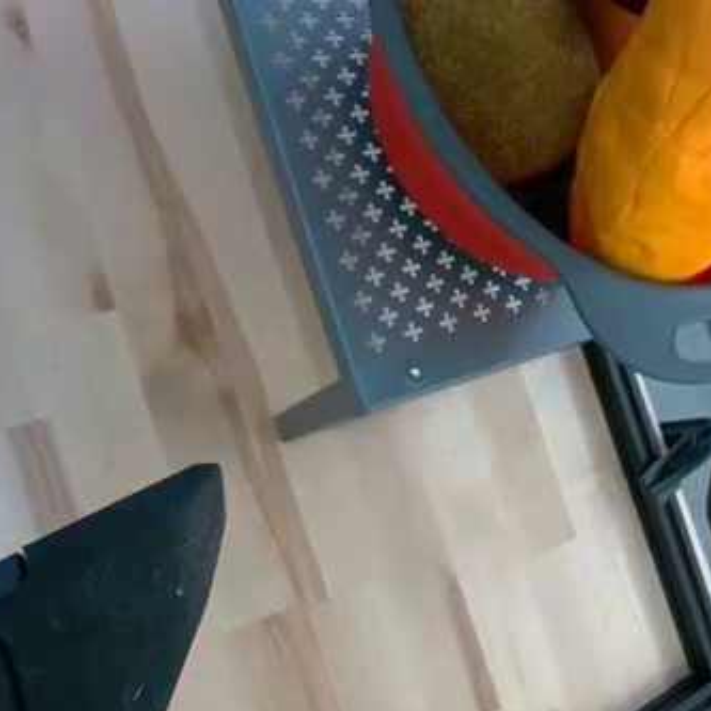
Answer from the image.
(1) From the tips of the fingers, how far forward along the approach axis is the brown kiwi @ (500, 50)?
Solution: 117 millimetres
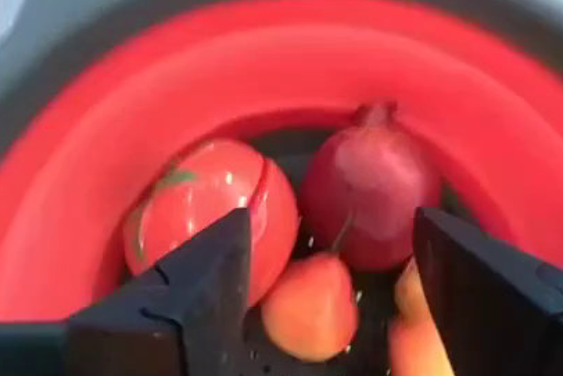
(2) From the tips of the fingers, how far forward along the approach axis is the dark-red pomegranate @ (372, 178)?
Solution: 31 millimetres
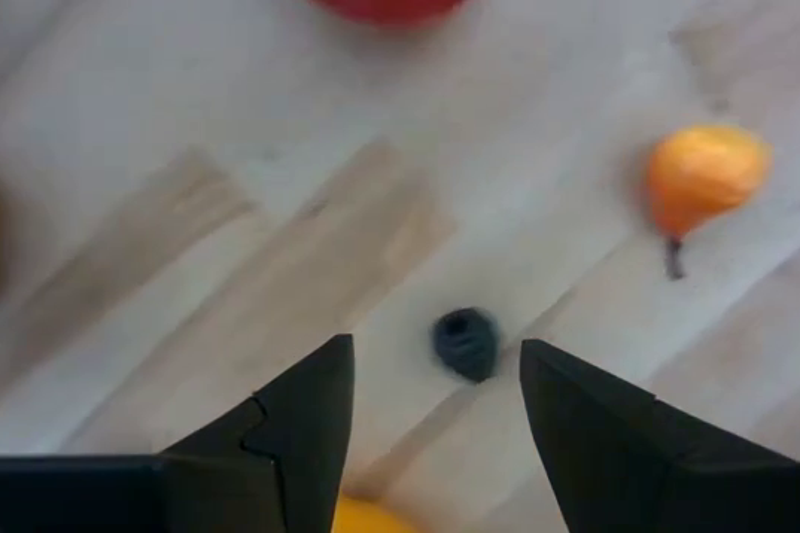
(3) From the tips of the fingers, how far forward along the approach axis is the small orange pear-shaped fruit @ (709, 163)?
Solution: 48 millimetres
